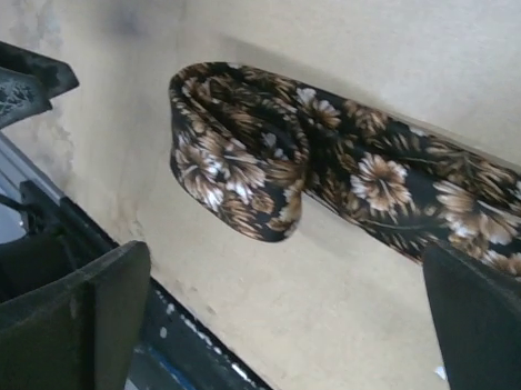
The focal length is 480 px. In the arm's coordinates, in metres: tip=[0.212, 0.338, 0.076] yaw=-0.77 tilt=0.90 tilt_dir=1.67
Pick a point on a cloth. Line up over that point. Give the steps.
Cloth: pixel (277, 140)
Going straight down, the gripper lands at: (383, 204)
Gap right in the picture ~ -0.041 m
Gap up in the picture ~ 0.021 m
Picture right, in the arm's axes = (cos(yaw), sin(yaw)) = (cos(-0.77), sin(-0.77)) = (0.718, -0.696)
Picture up, in the arm's axes = (-sin(yaw), cos(yaw)) = (0.696, 0.718)
Move = gap right * picture right + gap up * picture up = -0.041 * (0.718, -0.696) + 0.021 * (0.696, 0.718) = (-0.015, 0.044) m
Target = tip + move = (0.212, 0.338) + (-0.015, 0.044) = (0.197, 0.382) m
Distance to move = sqrt((-0.015)**2 + 0.044**2) = 0.046 m
Lined up to begin with (within 0.02 m)? 0.046 >= 0.02, so no
